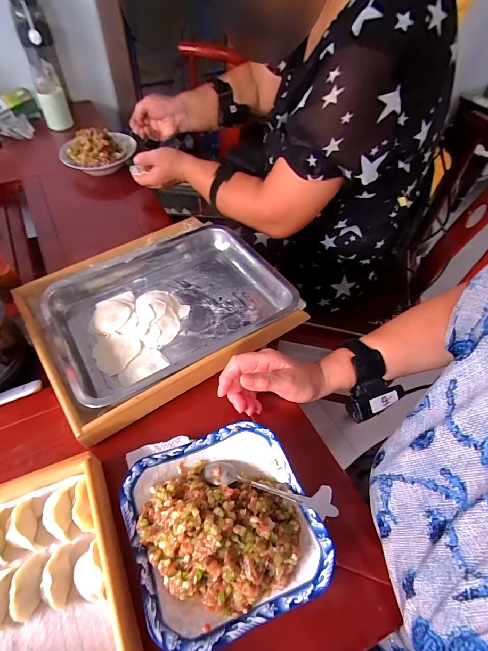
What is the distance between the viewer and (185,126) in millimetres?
799

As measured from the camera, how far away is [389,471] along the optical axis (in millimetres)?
282

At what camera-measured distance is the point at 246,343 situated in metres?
0.44

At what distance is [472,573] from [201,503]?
21.5 cm

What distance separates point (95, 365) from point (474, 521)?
44.7cm

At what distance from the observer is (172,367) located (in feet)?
1.30

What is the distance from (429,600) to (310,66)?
2.114 feet

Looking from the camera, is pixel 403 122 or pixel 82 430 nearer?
pixel 82 430

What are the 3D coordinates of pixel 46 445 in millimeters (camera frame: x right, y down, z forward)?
(-258, 158, 358)

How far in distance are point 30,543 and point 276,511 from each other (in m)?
0.26

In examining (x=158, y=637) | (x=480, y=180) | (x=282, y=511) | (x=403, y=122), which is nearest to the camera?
(x=158, y=637)

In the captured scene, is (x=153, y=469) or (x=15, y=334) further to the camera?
(x=15, y=334)

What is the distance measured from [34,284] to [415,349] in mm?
568

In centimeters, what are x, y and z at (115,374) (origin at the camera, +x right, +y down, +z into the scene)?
(-18.8, 7.7, 42.8)

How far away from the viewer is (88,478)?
11.78 inches

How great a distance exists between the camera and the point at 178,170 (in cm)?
65.6

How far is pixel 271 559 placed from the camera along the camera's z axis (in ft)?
0.83

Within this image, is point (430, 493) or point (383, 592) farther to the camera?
point (383, 592)

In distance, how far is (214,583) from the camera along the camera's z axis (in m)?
0.24

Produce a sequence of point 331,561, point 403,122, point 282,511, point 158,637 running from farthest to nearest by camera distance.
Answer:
point 403,122
point 282,511
point 331,561
point 158,637

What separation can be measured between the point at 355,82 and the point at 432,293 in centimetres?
56.6

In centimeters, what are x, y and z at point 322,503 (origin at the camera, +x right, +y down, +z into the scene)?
(8.0, 18.9, 30.1)

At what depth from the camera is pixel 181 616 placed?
23.3 cm
